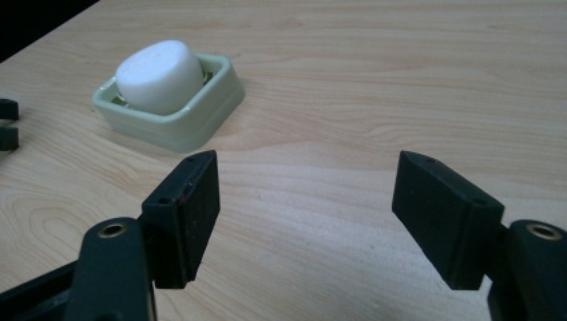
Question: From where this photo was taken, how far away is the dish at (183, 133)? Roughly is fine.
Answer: Around 216 mm.

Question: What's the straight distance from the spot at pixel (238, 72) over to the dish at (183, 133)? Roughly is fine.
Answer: Around 100 mm.

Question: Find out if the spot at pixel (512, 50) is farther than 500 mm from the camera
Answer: No.

